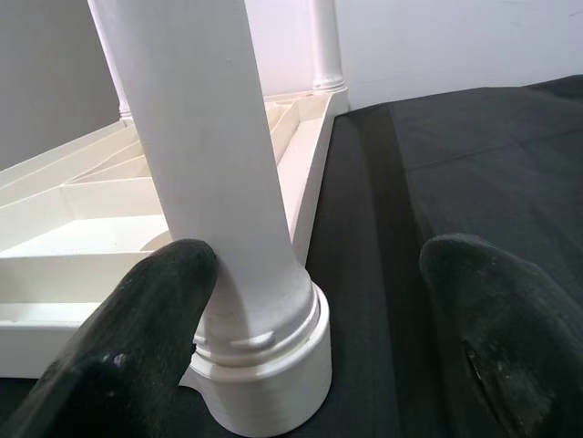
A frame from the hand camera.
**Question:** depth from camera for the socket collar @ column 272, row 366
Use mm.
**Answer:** Approximately 108 mm.

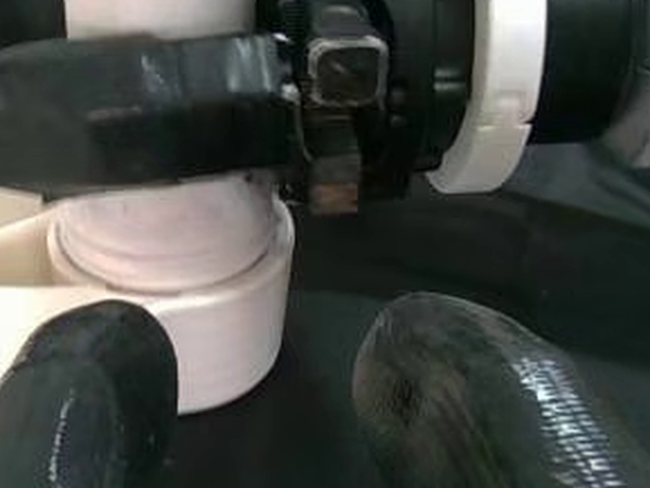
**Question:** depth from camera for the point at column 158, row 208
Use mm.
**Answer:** Approximately 163 mm.

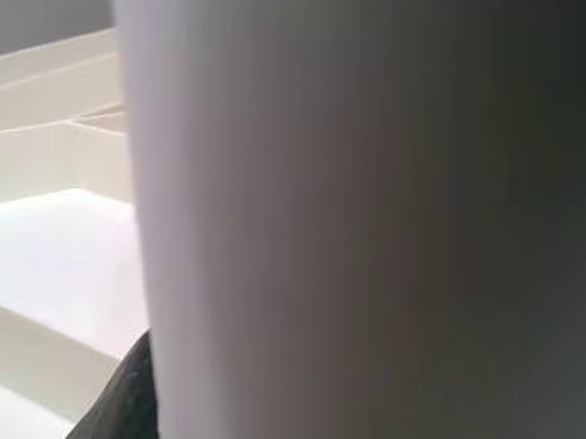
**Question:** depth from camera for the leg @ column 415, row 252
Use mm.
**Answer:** Approximately 50 mm.

